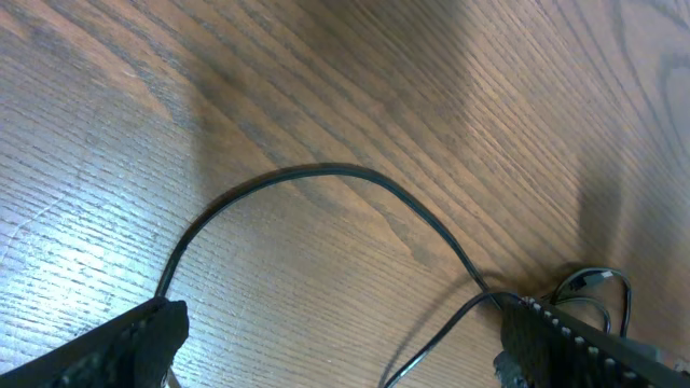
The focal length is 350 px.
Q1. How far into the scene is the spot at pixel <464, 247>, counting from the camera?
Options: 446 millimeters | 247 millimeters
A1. 247 millimeters

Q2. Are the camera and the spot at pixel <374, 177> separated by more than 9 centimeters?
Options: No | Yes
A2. Yes

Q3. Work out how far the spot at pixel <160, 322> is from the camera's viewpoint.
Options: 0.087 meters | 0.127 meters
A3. 0.087 meters

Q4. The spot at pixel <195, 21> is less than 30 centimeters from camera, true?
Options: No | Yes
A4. Yes

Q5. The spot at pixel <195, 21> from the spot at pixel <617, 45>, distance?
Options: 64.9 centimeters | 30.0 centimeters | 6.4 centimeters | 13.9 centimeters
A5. 30.0 centimeters

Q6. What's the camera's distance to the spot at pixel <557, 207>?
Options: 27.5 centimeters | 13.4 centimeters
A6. 27.5 centimeters

